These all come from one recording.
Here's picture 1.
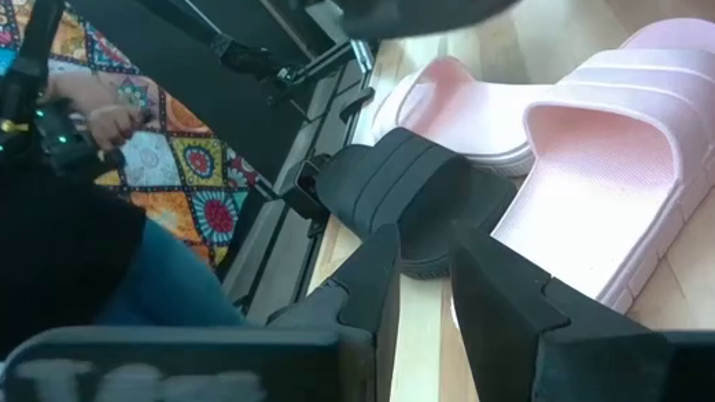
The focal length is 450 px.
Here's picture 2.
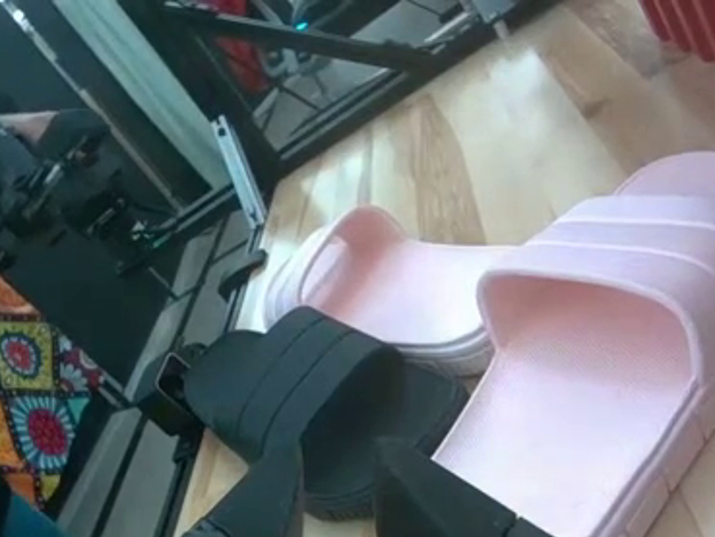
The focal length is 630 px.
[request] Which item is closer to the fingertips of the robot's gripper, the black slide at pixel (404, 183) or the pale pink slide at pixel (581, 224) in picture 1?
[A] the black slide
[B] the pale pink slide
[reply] B
